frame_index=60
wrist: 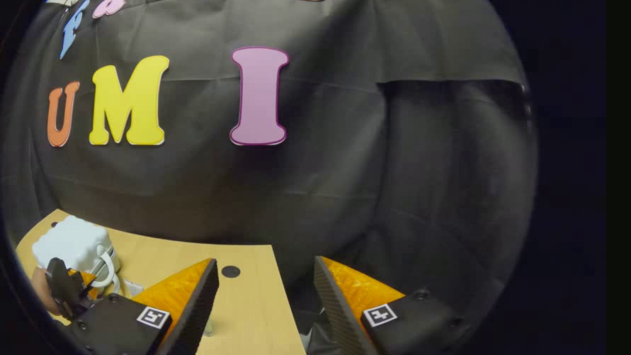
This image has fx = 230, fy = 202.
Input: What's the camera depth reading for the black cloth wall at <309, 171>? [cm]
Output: 76.0 cm.
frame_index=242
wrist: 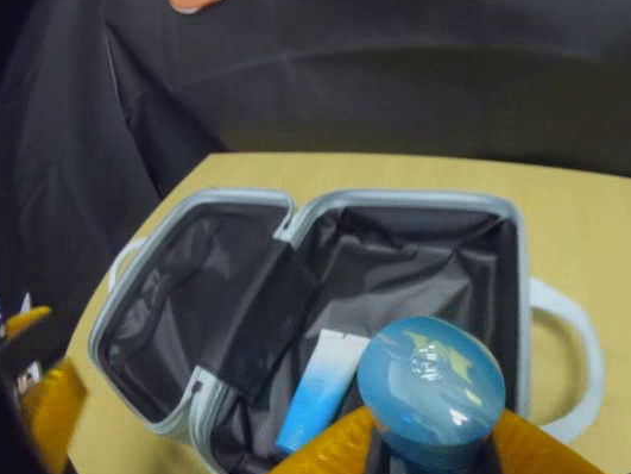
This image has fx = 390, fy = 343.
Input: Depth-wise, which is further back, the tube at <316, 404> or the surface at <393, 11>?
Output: The surface at <393, 11>.
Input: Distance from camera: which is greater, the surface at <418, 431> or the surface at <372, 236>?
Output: The surface at <372, 236>.
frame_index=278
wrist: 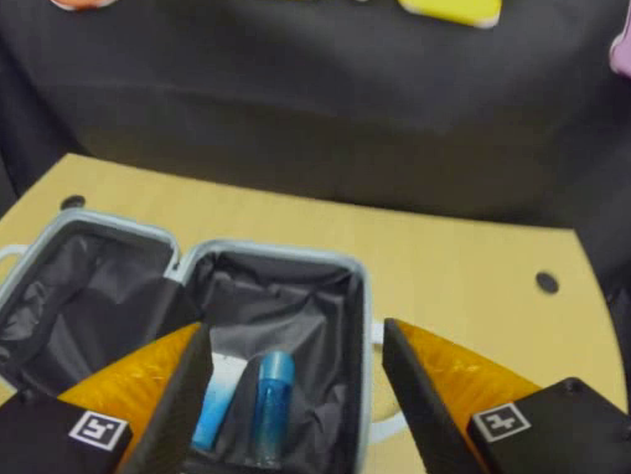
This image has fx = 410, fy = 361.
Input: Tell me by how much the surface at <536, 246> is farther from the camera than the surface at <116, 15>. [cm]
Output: 15.6 cm.
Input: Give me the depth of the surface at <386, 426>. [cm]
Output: 40.5 cm.
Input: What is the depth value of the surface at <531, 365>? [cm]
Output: 45.6 cm.
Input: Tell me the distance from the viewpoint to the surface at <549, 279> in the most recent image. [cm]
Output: 56.8 cm.
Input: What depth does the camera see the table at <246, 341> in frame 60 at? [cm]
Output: 36.3 cm.
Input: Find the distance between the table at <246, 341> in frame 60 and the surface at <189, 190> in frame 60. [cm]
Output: 51.0 cm.
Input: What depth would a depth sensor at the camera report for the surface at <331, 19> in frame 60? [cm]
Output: 63.7 cm.
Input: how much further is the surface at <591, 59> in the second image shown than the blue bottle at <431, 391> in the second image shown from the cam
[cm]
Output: 30.6 cm.
